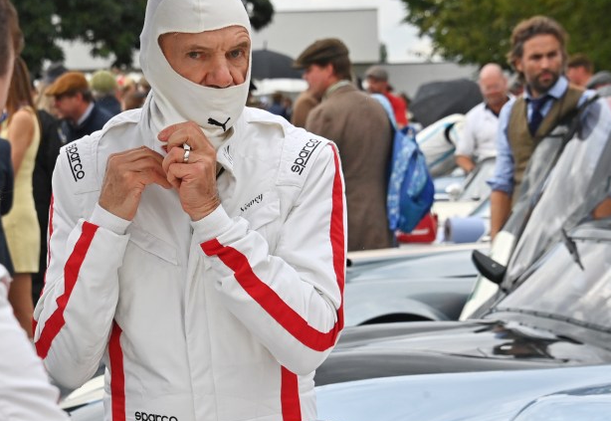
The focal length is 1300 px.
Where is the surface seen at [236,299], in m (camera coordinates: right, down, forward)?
(-0.15, 0.19, 2.75)

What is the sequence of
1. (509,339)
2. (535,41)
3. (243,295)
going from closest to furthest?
(243,295), (509,339), (535,41)

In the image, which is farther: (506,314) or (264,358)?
(506,314)

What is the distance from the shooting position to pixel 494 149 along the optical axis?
487 inches

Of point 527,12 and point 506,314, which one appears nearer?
point 506,314

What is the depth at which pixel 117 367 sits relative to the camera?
2922mm

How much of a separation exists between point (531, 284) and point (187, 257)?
355 centimetres

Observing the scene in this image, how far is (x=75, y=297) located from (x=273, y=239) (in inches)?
18.5

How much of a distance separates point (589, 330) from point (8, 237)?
3545 mm

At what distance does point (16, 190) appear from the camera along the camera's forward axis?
753 centimetres

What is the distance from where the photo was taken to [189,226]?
2956mm

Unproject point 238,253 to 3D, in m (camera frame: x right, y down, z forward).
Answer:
(-0.14, 0.09, 2.76)

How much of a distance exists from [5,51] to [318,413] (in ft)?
9.21

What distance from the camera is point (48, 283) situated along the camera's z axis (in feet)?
9.80

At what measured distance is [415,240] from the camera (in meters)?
9.69

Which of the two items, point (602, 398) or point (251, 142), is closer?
point (251, 142)

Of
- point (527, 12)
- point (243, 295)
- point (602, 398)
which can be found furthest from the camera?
point (527, 12)

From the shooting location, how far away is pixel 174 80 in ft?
9.63

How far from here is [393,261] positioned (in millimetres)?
8120

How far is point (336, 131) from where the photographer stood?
8060 mm

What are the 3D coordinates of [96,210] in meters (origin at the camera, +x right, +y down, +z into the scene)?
(-0.47, 0.00, 2.88)

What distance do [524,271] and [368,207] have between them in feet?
6.83

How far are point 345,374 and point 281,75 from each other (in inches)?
925
